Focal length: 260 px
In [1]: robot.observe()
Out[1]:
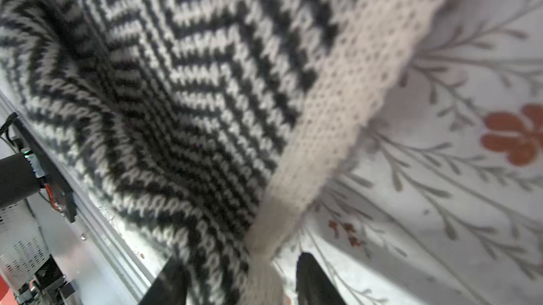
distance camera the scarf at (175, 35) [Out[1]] 83 millimeters.
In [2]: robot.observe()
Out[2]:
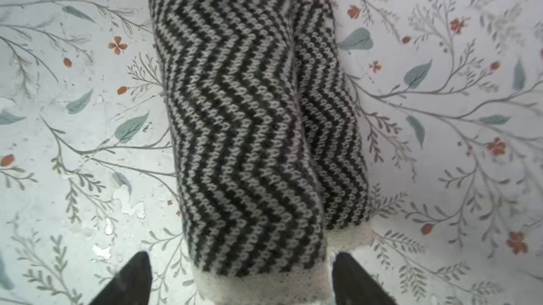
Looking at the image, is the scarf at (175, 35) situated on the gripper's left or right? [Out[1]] Left.
